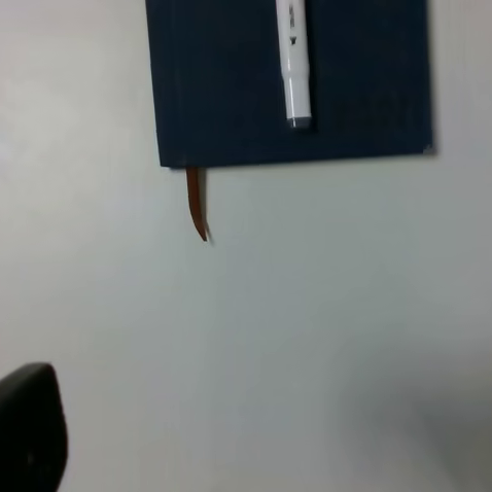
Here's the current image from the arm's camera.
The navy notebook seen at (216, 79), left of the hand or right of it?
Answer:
left
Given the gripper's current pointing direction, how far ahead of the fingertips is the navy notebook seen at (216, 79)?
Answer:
about 25.9 cm
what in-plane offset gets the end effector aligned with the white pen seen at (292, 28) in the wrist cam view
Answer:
0.4 cm left, 5.3 cm up
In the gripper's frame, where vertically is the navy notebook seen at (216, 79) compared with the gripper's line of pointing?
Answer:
2.5 cm up
